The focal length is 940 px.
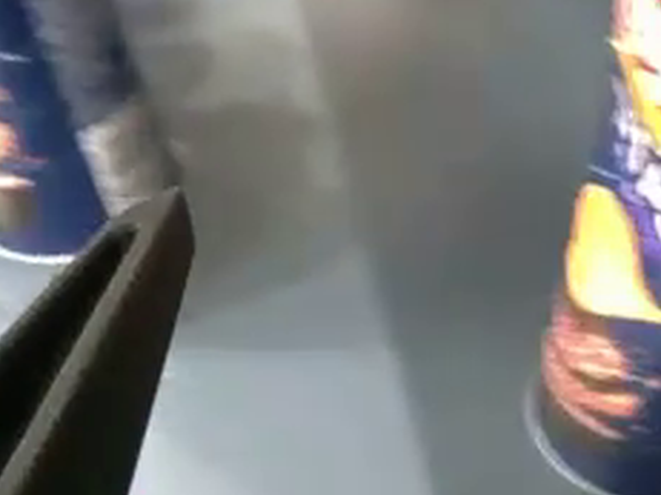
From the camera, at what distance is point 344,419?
12.42 inches

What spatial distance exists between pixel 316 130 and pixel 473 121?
67mm

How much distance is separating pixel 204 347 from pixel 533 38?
0.701 ft

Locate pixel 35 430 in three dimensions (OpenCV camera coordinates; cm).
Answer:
(-2.5, 1.6, 8.8)

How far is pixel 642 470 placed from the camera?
27.1 centimetres

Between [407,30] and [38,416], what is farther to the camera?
[407,30]

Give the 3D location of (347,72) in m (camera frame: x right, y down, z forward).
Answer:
(0.009, -0.078, 0.423)

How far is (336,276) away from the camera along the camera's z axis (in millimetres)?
353

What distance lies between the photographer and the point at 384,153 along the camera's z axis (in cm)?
39.1

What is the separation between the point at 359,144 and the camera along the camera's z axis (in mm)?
395

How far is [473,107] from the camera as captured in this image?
0.405 meters

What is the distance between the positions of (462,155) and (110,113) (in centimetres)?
16.2

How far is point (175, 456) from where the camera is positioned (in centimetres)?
31.1

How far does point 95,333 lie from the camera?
99 millimetres

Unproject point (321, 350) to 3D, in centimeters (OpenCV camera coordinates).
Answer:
(-0.2, 3.6, 33.3)

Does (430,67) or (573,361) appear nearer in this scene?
(573,361)

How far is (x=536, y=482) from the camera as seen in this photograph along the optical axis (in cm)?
29.5

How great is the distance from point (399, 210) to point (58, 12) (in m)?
0.162

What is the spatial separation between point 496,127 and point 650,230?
0.640 feet

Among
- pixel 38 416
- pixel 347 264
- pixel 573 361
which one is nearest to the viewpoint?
pixel 38 416

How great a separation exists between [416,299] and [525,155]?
86 mm

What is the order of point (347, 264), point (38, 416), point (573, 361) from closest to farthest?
point (38, 416), point (573, 361), point (347, 264)
